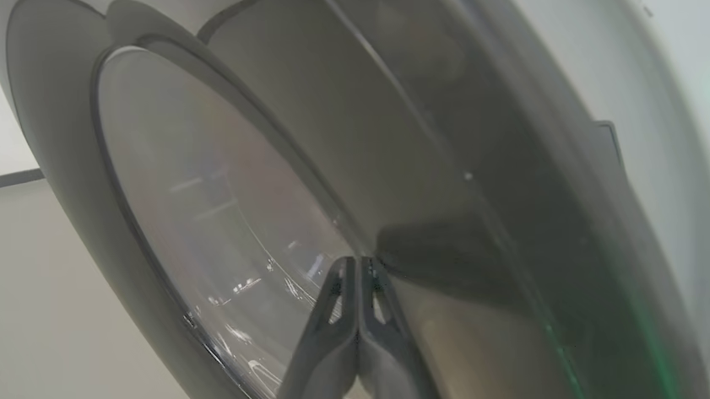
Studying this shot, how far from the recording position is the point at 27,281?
0.95 metres

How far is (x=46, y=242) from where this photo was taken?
107.1 centimetres

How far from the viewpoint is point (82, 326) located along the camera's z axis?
81.6 cm

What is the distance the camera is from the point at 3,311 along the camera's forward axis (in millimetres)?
868

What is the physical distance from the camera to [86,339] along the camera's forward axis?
30.90 inches

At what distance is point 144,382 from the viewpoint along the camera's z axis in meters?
0.70

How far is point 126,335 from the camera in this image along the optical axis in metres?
0.79

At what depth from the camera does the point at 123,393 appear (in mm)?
684
